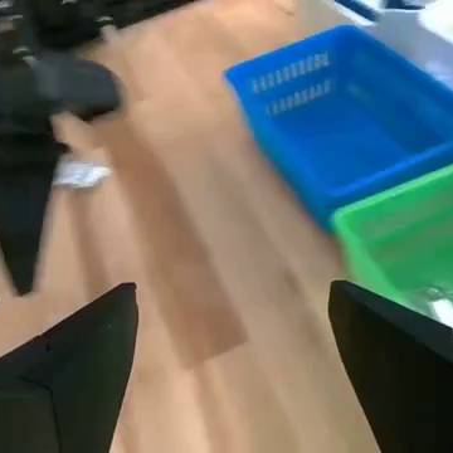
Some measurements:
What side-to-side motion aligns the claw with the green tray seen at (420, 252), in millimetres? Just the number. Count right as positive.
+124
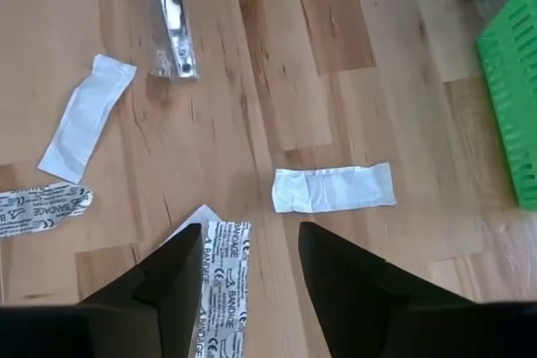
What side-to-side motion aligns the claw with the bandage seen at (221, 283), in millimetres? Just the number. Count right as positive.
-13
